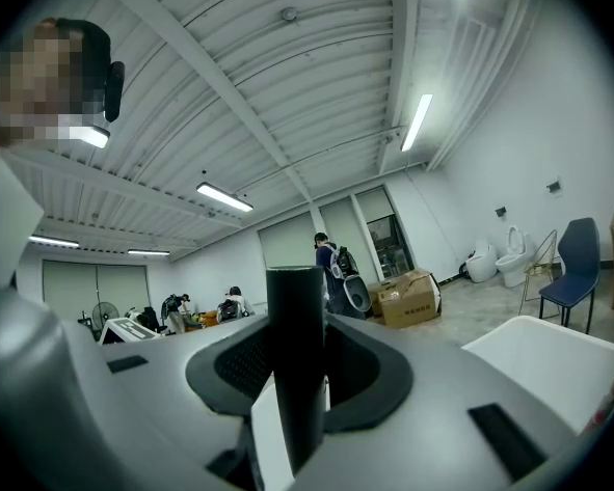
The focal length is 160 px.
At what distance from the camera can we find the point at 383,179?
128.05 inches

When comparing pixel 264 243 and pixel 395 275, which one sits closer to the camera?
pixel 395 275

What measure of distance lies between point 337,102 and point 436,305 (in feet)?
9.35

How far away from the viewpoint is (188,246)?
13.189ft

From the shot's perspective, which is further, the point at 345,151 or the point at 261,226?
the point at 261,226

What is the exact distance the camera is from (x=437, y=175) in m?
2.80

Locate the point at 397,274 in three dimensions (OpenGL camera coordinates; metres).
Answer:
(2.058, -0.672, -3.284)

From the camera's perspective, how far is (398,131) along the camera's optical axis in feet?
6.53

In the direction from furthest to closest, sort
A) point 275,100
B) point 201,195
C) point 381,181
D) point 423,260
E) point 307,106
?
point 381,181, point 423,260, point 201,195, point 307,106, point 275,100

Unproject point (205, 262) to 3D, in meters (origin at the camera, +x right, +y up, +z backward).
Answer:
(-3.217, -0.546, -4.426)

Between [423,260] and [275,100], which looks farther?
[423,260]

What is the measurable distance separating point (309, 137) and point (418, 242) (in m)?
2.90

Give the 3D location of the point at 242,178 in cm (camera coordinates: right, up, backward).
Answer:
(-105.3, 110.5, -232.6)

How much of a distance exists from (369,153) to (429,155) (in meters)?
1.60

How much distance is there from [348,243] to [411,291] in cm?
185.2

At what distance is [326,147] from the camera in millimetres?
2210

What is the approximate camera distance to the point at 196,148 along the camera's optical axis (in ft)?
4.82

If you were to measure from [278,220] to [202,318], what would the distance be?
354.0cm

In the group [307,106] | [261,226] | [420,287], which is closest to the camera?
[307,106]

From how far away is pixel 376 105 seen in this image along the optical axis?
60.05 inches

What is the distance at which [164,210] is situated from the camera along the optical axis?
7.529ft

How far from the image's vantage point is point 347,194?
3494 mm

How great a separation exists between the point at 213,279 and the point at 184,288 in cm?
159.4
